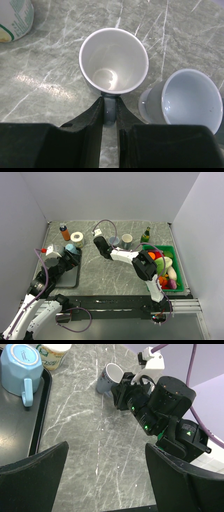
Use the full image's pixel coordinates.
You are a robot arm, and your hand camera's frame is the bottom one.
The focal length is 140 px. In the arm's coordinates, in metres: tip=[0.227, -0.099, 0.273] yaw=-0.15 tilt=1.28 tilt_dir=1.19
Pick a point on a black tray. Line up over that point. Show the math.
Black tray: at (14, 431)
Spot straight below the gripper: (46, 461)
Error right in the picture ≈ -0.080 m
Error up in the picture ≈ 0.062 m
Picture right, in the arm's axes = (cos(yaw), sin(yaw)) = (cos(-0.15), sin(-0.15)) = (0.989, -0.149)
Picture up, in the arm's axes = (-sin(yaw), cos(yaw)) = (0.149, 0.989)
Move = error right * picture right + error up * picture up = -0.080 * (0.989, -0.149) + 0.062 * (0.149, 0.989) = (-0.070, 0.073) m
New position = tip + move = (0.227, -0.099) + (-0.070, 0.073) = (0.157, -0.026) m
Length of the move = sqrt((-0.070)^2 + 0.073^2) = 0.101 m
Lined up already (within 0.02 m)? 0.101 >= 0.02, so no
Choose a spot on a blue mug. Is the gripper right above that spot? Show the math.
Blue mug: at (21, 367)
Spot straight below the gripper: (46, 461)
Error right in the picture ≈ -0.096 m
Error up in the picture ≈ 0.164 m
Picture right, in the arm's axes = (cos(yaw), sin(yaw)) = (cos(-0.15), sin(-0.15)) = (0.989, -0.149)
Picture up, in the arm's axes = (-sin(yaw), cos(yaw)) = (0.149, 0.989)
Move = error right * picture right + error up * picture up = -0.096 * (0.989, -0.149) + 0.164 * (0.149, 0.989) = (-0.071, 0.177) m
New position = tip + move = (0.227, -0.099) + (-0.071, 0.177) = (0.156, 0.078) m
Length of the move = sqrt((-0.071)^2 + 0.177^2) = 0.191 m
Lined up (within 0.02 m)? 0.191 >= 0.02, so no
